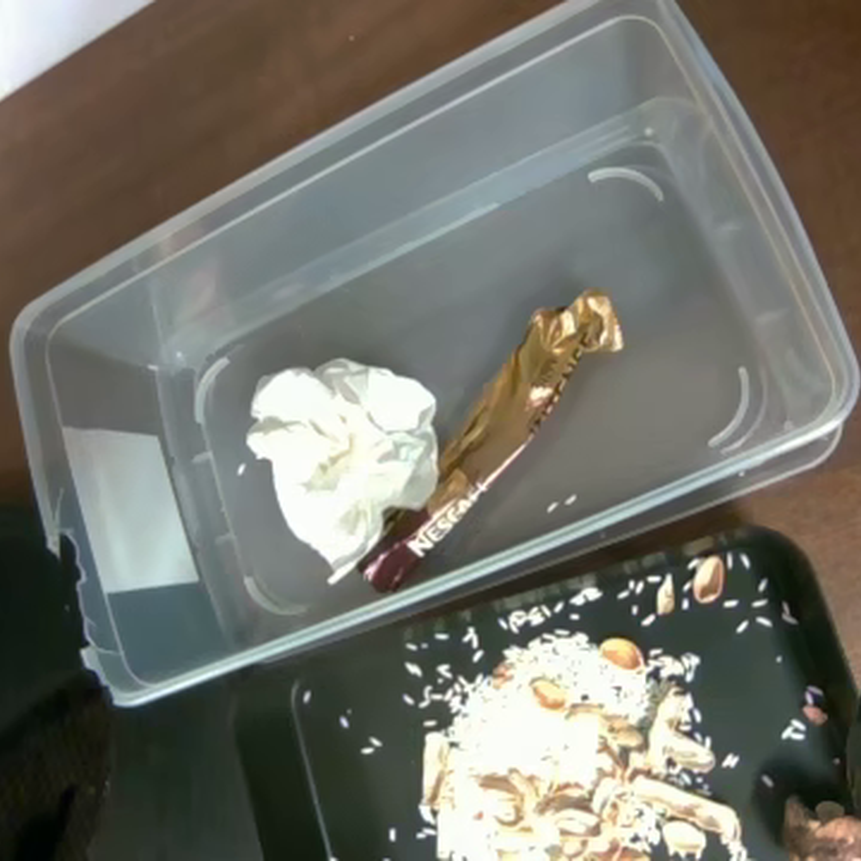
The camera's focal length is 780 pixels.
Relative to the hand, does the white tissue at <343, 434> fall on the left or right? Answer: left
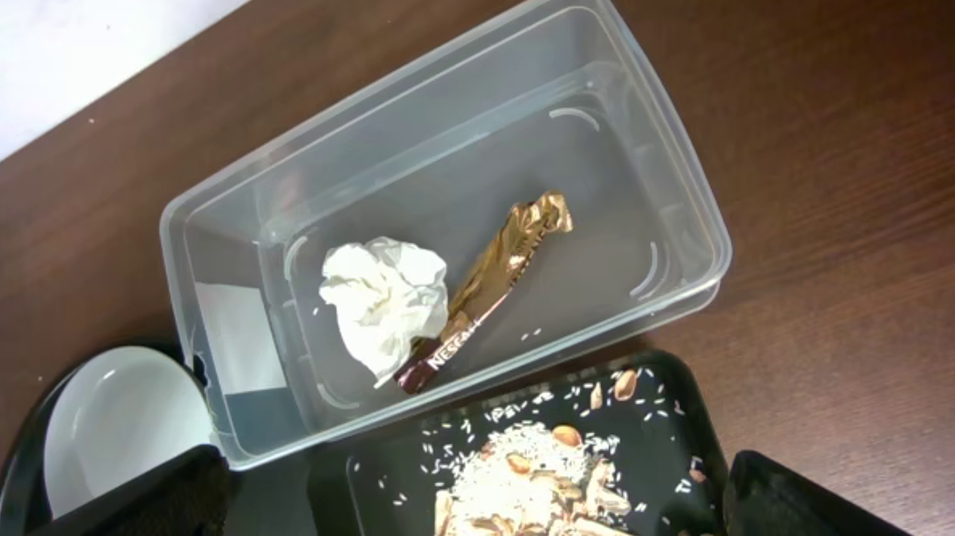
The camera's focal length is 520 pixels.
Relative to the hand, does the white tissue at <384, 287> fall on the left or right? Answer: left
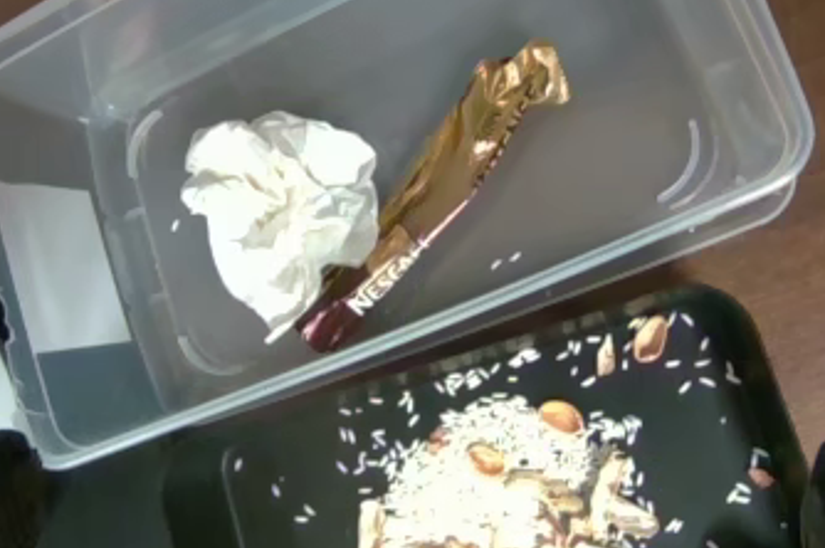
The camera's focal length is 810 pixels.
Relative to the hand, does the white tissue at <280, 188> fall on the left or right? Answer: left
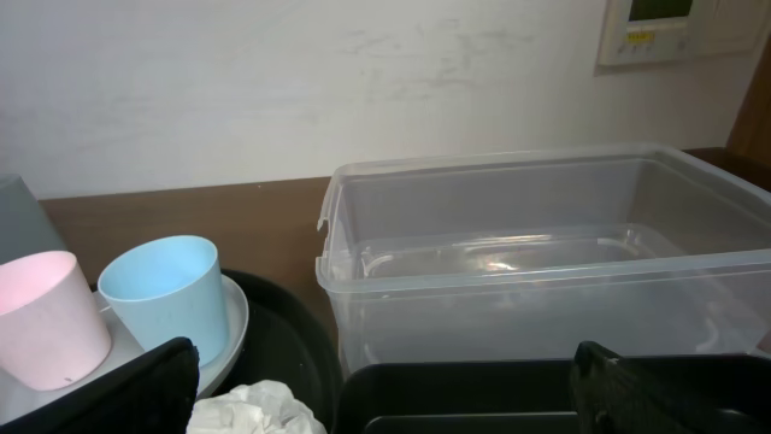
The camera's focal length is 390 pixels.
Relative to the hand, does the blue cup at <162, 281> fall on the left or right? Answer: left
